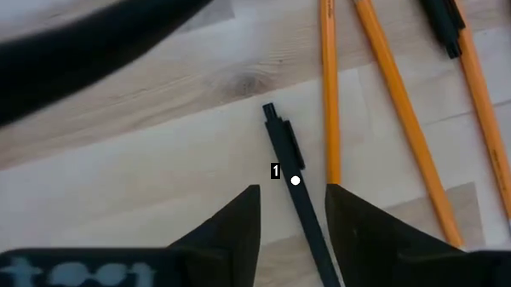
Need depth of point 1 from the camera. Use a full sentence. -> Relative to the camera, point 1 sits at a depth of 0.16 meters.
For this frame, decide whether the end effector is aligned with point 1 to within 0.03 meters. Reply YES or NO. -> YES
